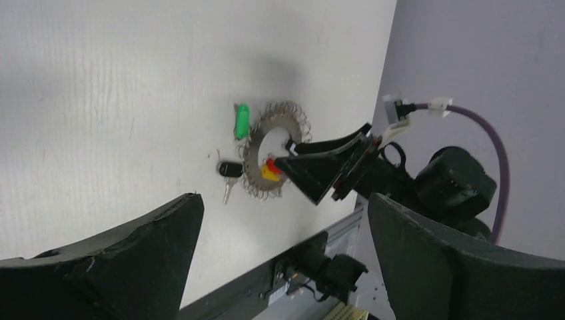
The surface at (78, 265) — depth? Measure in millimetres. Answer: approximately 62 millimetres
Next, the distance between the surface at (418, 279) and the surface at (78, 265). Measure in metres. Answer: approximately 0.093 metres
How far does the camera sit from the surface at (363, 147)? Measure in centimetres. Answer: approximately 33.2 centimetres
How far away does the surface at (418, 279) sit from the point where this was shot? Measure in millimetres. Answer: approximately 91 millimetres
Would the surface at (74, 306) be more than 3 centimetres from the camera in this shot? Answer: yes
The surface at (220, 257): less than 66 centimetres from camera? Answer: yes
